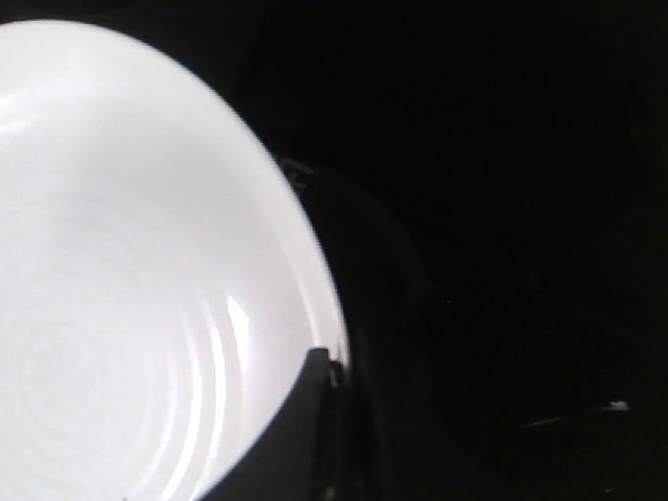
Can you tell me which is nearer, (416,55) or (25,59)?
(25,59)

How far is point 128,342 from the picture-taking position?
14.4cm

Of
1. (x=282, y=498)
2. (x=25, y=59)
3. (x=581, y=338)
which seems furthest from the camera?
(x=581, y=338)

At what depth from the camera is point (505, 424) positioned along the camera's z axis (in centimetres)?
18.7

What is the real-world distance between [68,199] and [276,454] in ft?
0.335

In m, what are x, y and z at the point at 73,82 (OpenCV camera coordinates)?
(-0.065, -0.042, 0.142)

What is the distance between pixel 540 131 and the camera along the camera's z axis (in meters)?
0.188

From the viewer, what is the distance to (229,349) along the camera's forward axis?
0.140m

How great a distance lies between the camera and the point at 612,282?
18.2cm

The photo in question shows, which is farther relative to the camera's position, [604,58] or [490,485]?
[604,58]

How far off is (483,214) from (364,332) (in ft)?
0.187

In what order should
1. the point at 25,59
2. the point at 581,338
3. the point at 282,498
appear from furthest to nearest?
the point at 581,338
the point at 25,59
the point at 282,498

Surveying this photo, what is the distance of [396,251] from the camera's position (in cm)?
19.6

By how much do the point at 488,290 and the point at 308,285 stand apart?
84mm

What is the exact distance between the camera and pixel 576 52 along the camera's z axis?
18.7 centimetres

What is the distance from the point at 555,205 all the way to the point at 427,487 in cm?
14.1

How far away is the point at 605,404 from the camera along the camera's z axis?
0.181 m

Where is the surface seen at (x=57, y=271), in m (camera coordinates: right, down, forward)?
(-0.071, 0.005, 0.147)

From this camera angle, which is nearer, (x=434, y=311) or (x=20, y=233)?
(x=20, y=233)

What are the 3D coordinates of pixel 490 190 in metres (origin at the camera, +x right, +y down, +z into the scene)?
(0.053, -0.020, 0.191)

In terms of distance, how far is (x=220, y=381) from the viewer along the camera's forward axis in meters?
0.140

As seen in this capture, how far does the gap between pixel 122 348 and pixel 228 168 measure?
0.053 m

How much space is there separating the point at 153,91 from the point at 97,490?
0.099 meters
